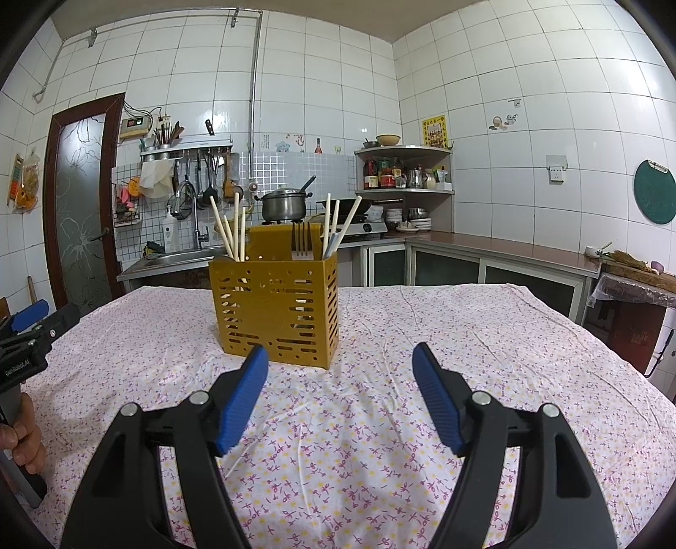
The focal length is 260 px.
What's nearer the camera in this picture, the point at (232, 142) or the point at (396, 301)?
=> the point at (396, 301)
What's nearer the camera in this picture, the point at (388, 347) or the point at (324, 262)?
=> the point at (324, 262)
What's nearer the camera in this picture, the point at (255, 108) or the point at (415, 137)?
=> the point at (255, 108)
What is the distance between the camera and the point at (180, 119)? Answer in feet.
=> around 4.0 feet
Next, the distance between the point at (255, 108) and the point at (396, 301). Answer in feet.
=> around 5.5 feet
